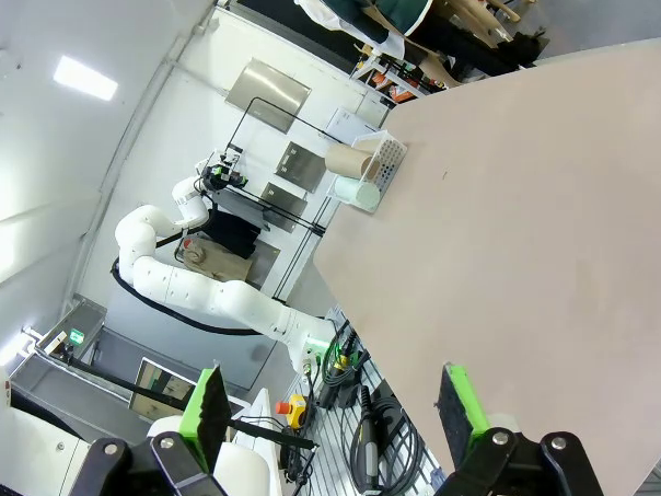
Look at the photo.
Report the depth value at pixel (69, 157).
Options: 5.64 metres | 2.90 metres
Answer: 2.90 metres
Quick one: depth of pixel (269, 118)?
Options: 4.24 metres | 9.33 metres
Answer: 4.24 metres
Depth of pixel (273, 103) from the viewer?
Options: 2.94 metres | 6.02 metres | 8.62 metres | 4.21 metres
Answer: 4.21 metres
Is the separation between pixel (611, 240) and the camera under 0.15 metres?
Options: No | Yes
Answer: No
